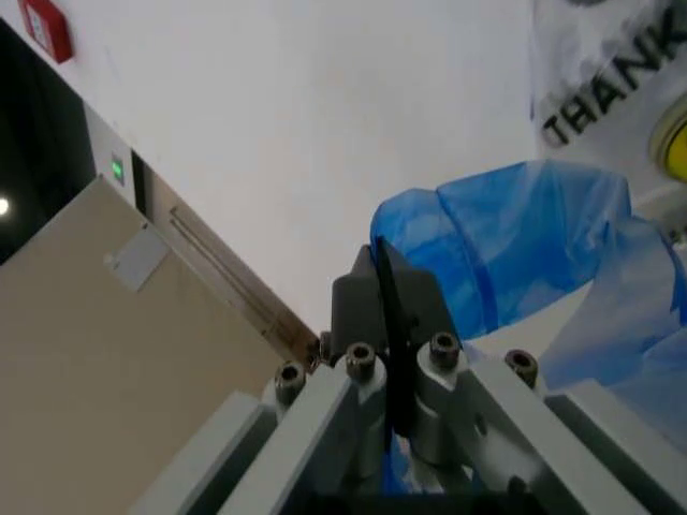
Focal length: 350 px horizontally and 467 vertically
From where the picture was taken, pixel (486, 151) is about 46cm away.
Taking depth into account, pixel (18, 479) and pixel (483, 149) are 202cm apart.
As the crow flies, pixel (558, 52) to pixel (432, 26) is 14cm.
From where the picture was taken, pixel (432, 26) is about 41cm away.
